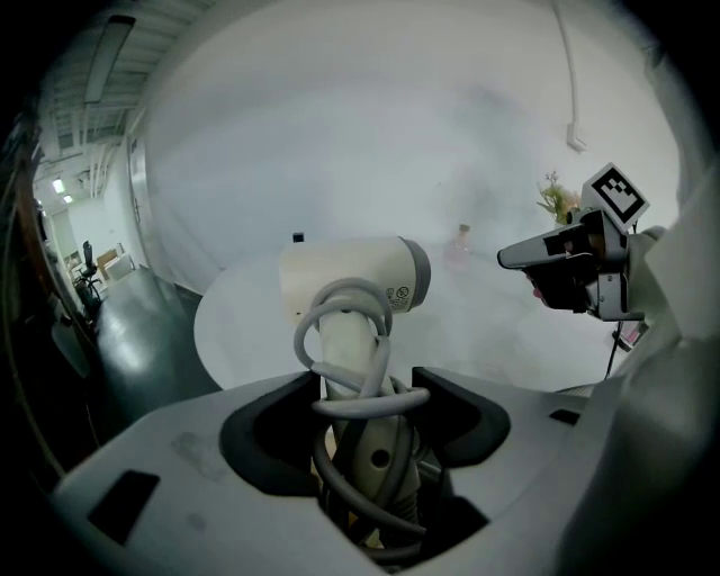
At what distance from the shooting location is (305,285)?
0.120 meters

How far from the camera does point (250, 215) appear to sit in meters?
0.718

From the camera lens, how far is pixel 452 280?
35.7 cm

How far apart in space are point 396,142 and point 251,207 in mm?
700

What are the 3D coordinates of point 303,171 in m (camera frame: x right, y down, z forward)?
(-0.233, -0.455, 0.571)

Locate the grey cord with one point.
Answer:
(358, 387)

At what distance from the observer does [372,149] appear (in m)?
0.487

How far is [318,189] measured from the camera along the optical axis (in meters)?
0.595

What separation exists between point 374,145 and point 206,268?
136.7 cm

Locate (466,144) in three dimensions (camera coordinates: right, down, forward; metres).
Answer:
(0.338, -0.468, 0.406)

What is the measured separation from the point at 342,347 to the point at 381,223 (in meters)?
0.582

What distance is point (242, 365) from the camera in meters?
0.150

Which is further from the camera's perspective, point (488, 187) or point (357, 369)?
point (488, 187)

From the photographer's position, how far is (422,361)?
18.0cm

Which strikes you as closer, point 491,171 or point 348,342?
point 348,342

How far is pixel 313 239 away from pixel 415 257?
0.651m

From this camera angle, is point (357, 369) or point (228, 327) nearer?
point (357, 369)

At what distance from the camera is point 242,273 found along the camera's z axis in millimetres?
300
